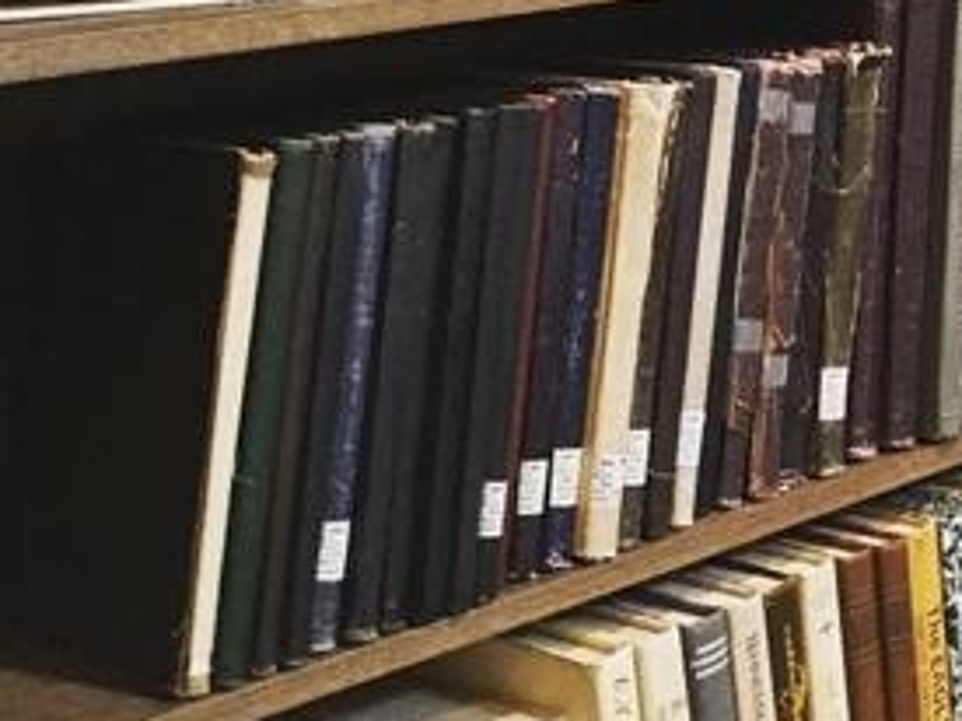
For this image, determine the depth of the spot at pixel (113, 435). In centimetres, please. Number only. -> 214
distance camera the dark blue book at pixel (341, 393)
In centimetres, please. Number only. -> 212
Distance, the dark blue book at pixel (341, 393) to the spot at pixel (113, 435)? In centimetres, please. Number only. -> 14
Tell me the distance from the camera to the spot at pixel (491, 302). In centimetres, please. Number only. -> 218
